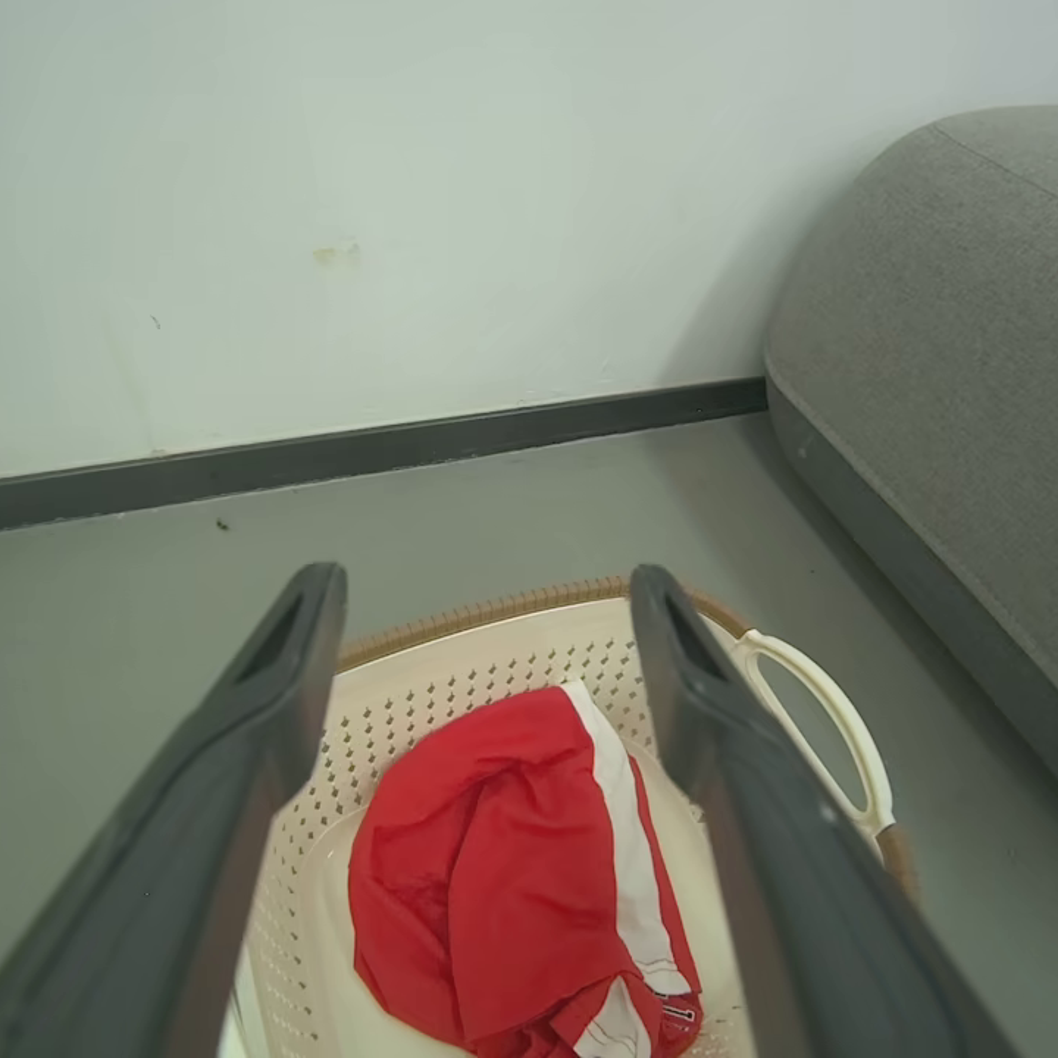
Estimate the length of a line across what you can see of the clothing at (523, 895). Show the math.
Real size ~ 18.1 cm
Edge pixels: (355, 944), (659, 857)
Size in the image = sqrt((659 - 355)**2 + (944 - 857)**2) = 316 px
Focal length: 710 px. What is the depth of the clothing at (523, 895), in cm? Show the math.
Distance = focal length * real size / size in the image = 710 * 18.1 / 316 = 40.7 cm
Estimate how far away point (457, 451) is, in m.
0.649
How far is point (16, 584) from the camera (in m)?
0.517
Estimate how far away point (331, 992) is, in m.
0.370
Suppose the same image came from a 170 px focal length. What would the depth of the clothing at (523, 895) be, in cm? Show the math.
Distance = focal length * real size / size in the image = 170 * 18.1 / 316 = 9.7 cm
